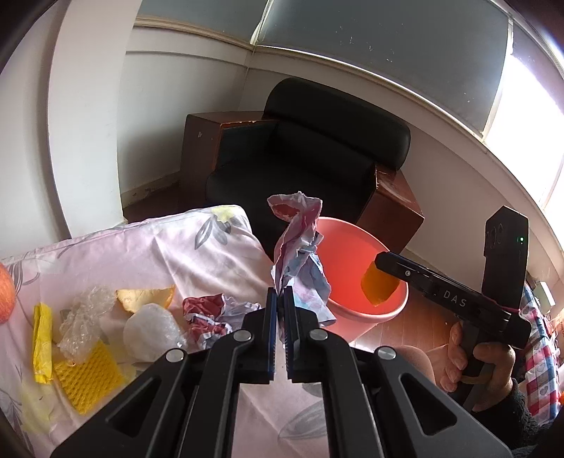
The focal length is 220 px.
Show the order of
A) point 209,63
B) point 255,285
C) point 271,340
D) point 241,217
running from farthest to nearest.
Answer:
point 209,63 → point 241,217 → point 255,285 → point 271,340

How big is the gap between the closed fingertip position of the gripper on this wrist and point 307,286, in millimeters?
24

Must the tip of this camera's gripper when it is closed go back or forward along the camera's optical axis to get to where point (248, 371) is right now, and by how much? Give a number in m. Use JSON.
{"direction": "back", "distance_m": 0.066}

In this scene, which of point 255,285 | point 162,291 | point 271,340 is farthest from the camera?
point 255,285

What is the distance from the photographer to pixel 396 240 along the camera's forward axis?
1.979ft

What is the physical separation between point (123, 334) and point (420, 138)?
55.01 inches

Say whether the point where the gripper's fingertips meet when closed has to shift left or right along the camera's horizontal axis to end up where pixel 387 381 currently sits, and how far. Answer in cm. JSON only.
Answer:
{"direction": "right", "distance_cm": 3.4}

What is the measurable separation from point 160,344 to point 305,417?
16.2 centimetres

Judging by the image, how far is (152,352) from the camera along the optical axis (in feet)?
0.51

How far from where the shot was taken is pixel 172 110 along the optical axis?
3.032 ft

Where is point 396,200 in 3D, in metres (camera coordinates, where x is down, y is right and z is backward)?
(-0.112, 0.335, -0.556)

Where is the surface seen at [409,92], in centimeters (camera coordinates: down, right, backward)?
(-79.7, 69.7, -81.8)

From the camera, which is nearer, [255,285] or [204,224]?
[255,285]

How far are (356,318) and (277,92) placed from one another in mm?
1188

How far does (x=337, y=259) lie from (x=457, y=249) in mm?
1312

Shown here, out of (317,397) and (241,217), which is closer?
(317,397)

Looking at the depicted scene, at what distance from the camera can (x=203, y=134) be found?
69.4 cm

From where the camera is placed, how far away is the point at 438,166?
0.97 metres

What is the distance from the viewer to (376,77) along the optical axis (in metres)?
0.86

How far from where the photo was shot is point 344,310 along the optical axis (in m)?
0.25

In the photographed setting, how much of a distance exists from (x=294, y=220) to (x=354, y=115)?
1077 millimetres

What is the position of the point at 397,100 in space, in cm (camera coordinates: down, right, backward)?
(-76.0, 64.1, -88.2)

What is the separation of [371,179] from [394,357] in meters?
0.80

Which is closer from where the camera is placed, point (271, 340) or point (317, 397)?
point (271, 340)

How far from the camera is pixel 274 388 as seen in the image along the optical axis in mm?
190

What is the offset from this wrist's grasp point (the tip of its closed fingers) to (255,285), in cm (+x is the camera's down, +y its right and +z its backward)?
(2.6, -3.2, -14.5)

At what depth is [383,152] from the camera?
0.93 metres
